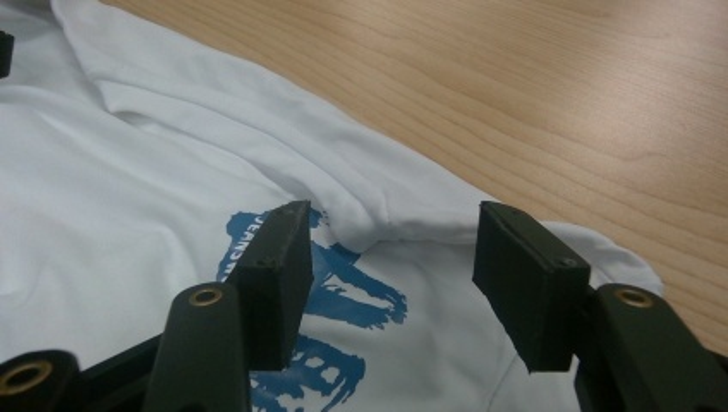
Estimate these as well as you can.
* **depth gap the spot at pixel (409,98) vs the spot at pixel (651,225):** 4 cm
